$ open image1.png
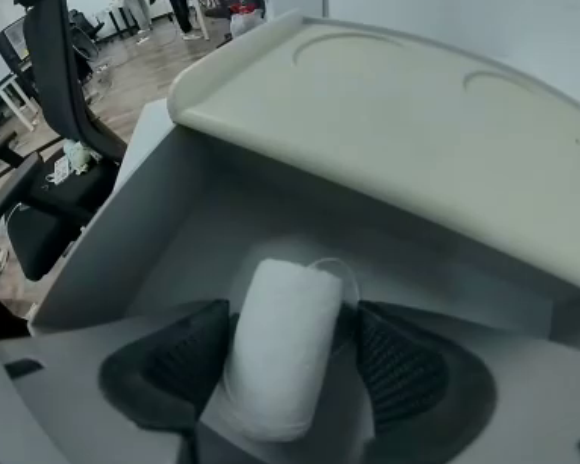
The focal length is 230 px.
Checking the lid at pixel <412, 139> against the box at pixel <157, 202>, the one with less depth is the lid.
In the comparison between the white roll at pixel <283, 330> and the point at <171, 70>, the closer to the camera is the white roll at pixel <283, 330>.
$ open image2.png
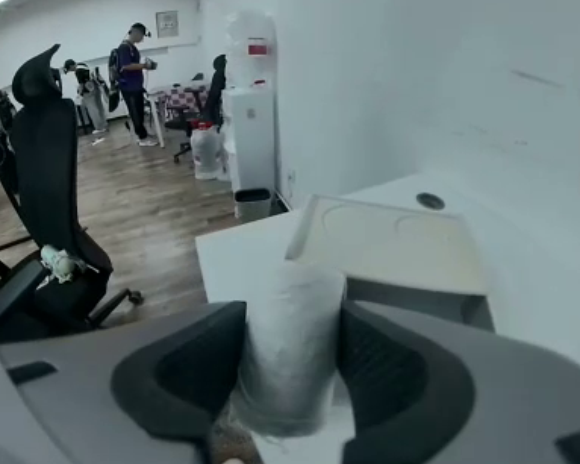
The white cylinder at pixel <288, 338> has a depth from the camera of 8.4 cm.
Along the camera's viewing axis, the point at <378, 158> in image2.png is 67.9 cm out.
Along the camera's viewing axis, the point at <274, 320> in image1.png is 8.8 cm out.
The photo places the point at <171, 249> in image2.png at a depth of 132.3 cm.
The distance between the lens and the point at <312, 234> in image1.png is 12.2 cm.
